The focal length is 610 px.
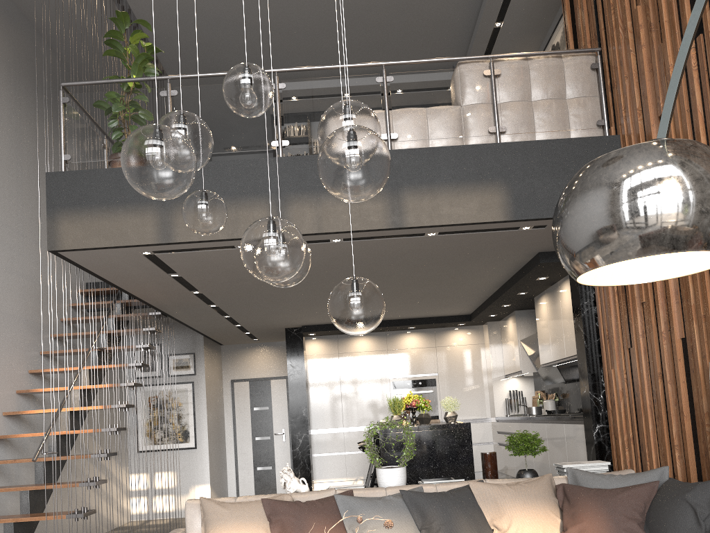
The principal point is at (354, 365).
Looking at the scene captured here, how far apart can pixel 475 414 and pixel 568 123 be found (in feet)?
16.9

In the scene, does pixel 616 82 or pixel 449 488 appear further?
pixel 616 82

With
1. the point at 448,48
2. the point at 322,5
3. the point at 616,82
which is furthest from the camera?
the point at 448,48

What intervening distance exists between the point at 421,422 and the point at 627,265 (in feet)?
16.1

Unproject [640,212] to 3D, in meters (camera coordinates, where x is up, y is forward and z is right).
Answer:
(0.24, 0.96, 0.45)

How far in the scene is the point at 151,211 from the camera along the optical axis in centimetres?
451

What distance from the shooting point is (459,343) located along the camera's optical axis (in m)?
9.19

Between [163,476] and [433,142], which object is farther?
[163,476]

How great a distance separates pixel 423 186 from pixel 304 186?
0.88 metres

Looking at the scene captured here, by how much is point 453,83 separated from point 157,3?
13.1 ft

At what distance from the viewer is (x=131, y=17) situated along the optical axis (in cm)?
687

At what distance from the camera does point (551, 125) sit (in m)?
4.64

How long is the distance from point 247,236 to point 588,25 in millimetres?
4378

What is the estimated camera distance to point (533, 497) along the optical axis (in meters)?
3.62

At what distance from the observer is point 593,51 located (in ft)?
15.4

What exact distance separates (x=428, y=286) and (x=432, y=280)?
296 millimetres

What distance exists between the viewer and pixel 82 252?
15.0ft

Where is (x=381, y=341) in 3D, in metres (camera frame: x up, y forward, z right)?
(0.36, 9.19, 0.39)

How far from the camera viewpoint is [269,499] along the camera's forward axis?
3.70 metres

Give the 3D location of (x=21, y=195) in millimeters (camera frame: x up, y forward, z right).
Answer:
(1798, 6425, -3527)

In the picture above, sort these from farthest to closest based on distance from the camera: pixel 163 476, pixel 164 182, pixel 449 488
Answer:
pixel 163 476, pixel 449 488, pixel 164 182

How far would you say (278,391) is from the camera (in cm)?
1018

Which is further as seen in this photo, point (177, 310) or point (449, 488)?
point (177, 310)
